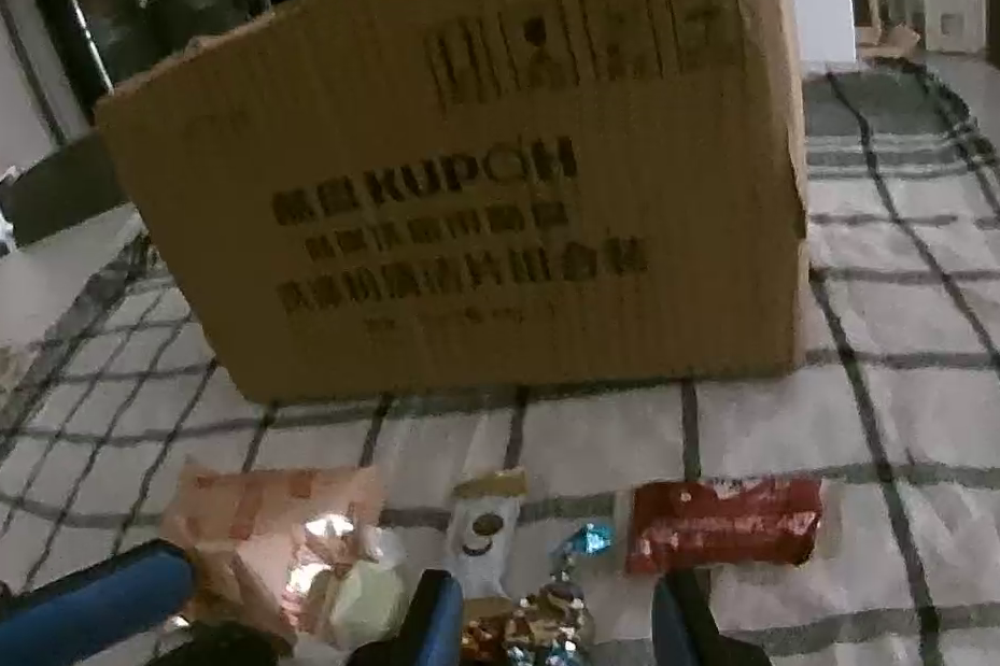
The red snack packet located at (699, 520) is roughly 22 mm across.
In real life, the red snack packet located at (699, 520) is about 50 mm long.
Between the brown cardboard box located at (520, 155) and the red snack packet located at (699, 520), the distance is 109 mm.
